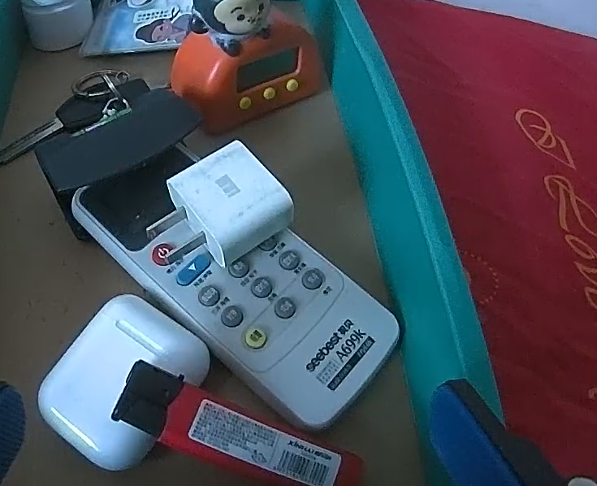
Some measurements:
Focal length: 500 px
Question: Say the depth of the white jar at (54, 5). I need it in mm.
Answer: It's about 219 mm away.

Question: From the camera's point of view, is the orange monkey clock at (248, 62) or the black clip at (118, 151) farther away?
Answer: That's the orange monkey clock.

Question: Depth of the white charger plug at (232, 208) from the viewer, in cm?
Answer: 15.7 cm from the camera.

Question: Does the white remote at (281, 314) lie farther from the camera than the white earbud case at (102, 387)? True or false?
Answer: True

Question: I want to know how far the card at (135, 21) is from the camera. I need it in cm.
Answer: 24.2 cm, roughly.

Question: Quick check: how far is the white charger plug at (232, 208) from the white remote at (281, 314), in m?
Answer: I get 0.037 m.

